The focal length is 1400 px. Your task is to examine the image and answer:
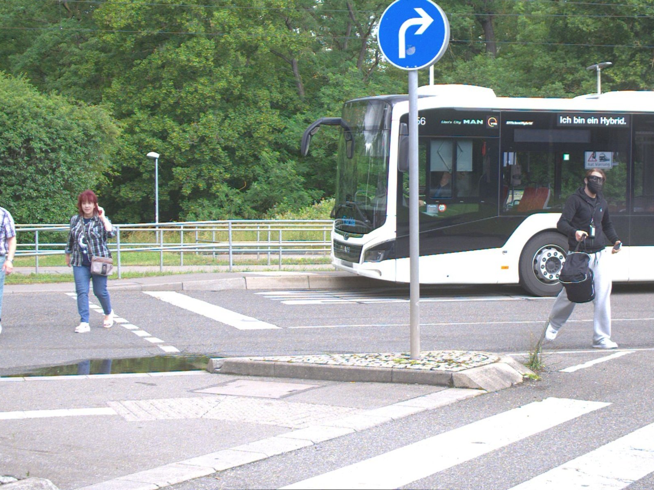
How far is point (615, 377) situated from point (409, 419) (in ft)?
9.49

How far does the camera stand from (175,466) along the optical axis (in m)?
7.87

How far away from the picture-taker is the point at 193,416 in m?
9.56

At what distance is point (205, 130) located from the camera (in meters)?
60.6

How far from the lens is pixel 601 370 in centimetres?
1210

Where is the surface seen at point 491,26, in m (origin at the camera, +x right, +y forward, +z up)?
(8.60, 73.15, 11.37)

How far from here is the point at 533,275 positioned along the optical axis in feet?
66.2

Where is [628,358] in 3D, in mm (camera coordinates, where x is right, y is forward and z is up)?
(2776, 12874, -1038)

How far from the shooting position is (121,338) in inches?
583

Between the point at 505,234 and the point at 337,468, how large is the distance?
12322 mm

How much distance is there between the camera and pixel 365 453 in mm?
8342

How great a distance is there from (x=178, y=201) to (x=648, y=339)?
166ft

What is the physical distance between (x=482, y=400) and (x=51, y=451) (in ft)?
11.6

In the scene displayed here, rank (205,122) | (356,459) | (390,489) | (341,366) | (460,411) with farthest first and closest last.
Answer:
(205,122), (341,366), (460,411), (356,459), (390,489)

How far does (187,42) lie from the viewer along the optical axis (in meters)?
64.0

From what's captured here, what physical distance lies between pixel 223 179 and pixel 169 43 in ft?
38.4

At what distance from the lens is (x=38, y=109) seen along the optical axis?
137 feet

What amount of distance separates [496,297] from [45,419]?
11.8 m

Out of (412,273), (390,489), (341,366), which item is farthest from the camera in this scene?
(412,273)

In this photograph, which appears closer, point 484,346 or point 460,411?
point 460,411

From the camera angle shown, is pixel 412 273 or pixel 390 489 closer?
pixel 390 489

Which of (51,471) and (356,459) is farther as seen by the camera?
(356,459)

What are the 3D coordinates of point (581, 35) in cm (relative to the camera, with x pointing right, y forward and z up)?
(891, 4907, 731)
